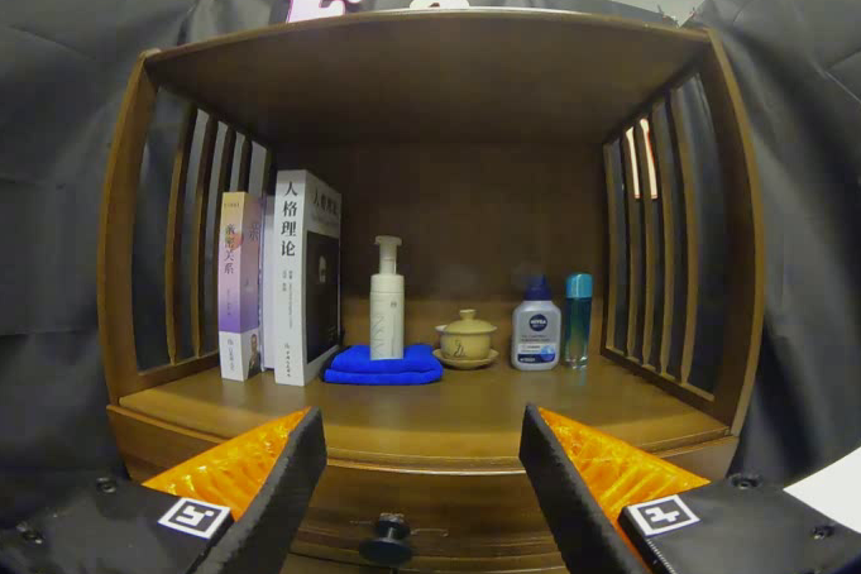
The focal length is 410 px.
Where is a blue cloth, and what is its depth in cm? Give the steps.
Location: (416, 368)
Edges: (330, 364), (439, 364)
Size in the image = 439 - 330 = 109 px
Real size ~ 12.2 cm
Depth = focal length * real size / size in the image = 410 * 12.2 / 109 = 45.9 cm
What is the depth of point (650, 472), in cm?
8.5
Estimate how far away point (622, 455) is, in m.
0.098
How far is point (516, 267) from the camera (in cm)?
59.9
